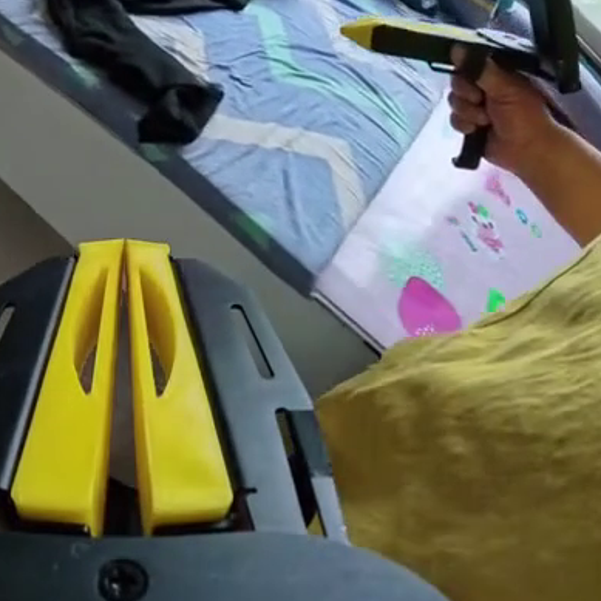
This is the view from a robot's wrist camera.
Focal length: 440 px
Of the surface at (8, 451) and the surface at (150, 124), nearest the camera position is the surface at (8, 451).
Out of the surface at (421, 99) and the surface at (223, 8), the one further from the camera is the surface at (421, 99).
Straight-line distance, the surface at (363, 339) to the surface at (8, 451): 76.6 cm.
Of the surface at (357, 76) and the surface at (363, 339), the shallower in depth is the surface at (363, 339).
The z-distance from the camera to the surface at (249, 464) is 7.3 cm.
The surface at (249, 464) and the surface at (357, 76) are 112.3 cm apart.
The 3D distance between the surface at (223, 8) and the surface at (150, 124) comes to 48.7 cm.
